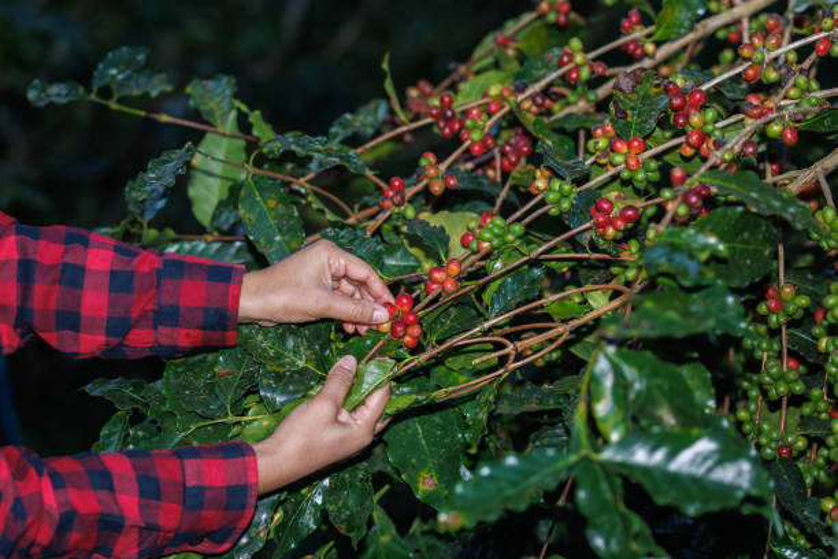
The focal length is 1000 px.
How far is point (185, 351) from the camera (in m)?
1.109
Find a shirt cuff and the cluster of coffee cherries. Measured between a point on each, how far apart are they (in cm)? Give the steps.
Shirt cuff: at (217, 496), depth ≈ 94.0 cm
Cluster of coffee cherries: at (490, 233), depth ≈ 100.5 cm
Gap across the image ≈ 36.4 cm
Depth gap = 100.5 − 94.0 = 6.5 cm
Total distance = √(gap across the image² + depth gap²) = √(36.4² + 6.5²) = 37.0 cm
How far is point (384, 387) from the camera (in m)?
0.967
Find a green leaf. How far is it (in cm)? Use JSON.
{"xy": [690, 469], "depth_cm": 74.7}
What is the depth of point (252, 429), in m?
0.987
